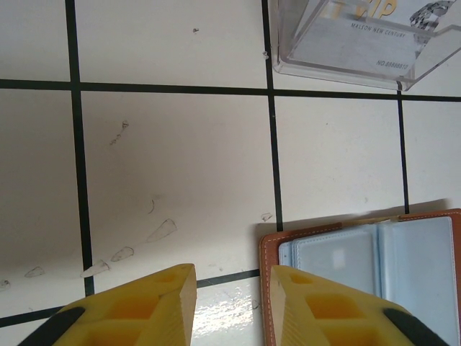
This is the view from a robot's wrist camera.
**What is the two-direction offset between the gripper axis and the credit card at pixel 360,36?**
The gripper should go 7.1 centimeters right and 7.1 centimeters up.

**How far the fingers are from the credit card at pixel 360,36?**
It's 14.7 centimeters.

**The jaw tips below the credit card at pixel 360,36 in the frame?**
Yes.

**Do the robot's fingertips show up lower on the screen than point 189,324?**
No.

